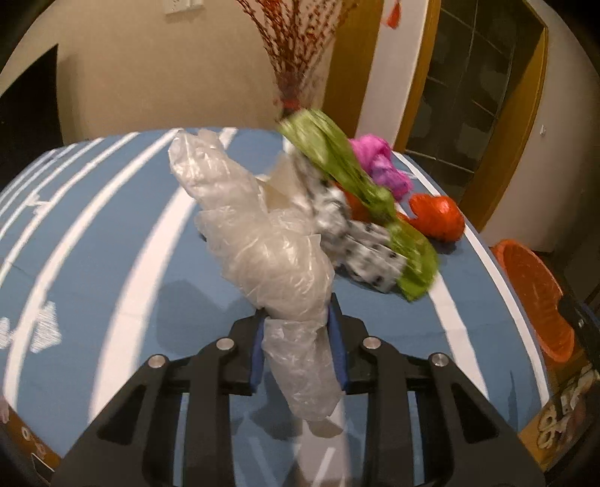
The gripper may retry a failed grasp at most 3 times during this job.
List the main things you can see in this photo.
Plastic bags, gripper, table, tablecloth, red-berried branches, orange basket
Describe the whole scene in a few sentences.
A black gripper is positioned around a crumpled, translucent white bag above a table with a blue and white striped cover. Behind it is a pile of crumpled bags in green, pink, orange and a black-and-white pattern. Branches with red berries stand by the wall, and an orange container sits off to the right.
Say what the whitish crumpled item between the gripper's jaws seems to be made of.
Thin translucent plastic
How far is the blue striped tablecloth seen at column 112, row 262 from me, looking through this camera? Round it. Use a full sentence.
From the viewpoint of this photo, the blue striped tablecloth seen at column 112, row 262 is 0.16m away.
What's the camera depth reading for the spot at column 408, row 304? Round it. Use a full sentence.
From where the picture was taken, the spot at column 408, row 304 is about 0.18m away.
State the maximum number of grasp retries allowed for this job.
The gripper may retry a failed grasp at most 3 times.
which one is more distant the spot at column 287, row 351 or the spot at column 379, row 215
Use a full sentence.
Out of the spot at column 287, row 351 and the spot at column 379, row 215, the one further from the camera is the spot at column 379, row 215.
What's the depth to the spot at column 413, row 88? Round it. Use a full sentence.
The estimated depth of the spot at column 413, row 88 from the camera is 0.72m.
